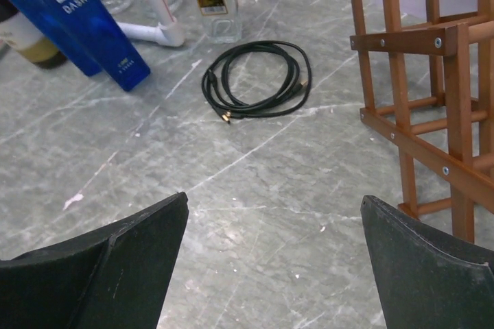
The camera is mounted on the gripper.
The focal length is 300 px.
Input: How far does the blue bottle at [86, 20] sit from the gripper fingertips? Round it. Tell me briefly.
Output: The blue bottle at [86, 20] sits 43 centimeters from the gripper's fingertips.
